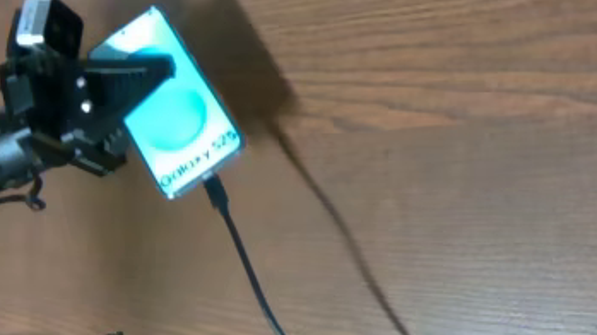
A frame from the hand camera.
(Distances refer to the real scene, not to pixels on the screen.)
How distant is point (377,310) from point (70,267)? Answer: 35 cm
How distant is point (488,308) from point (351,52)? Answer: 22 cm
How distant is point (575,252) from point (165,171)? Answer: 28 cm
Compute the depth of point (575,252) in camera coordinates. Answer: 32 cm
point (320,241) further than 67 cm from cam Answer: no
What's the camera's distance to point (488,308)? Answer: 35 cm
